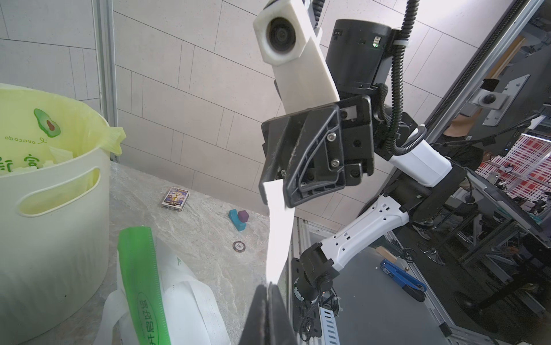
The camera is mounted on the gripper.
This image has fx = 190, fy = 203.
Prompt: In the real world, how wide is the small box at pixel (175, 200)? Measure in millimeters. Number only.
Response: 65

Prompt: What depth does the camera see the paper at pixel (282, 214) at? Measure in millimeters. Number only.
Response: 122

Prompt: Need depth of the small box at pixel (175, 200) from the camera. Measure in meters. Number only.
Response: 0.625

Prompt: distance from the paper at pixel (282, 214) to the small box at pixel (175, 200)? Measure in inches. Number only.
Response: 23.3

